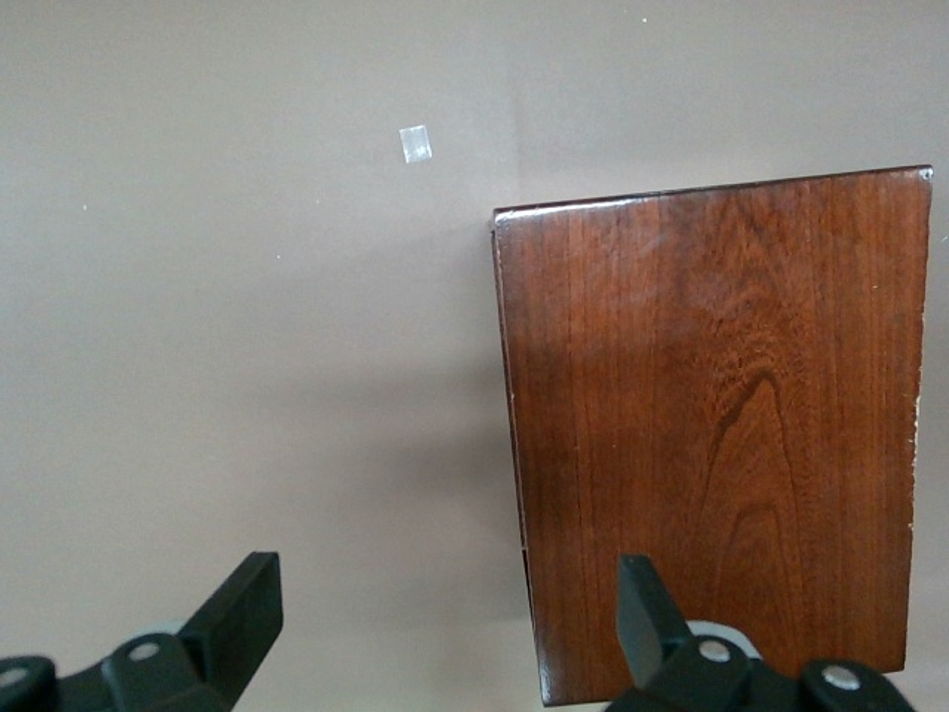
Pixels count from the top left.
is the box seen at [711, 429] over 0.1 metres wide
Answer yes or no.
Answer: Yes.
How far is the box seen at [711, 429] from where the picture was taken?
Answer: About 362 millimetres.
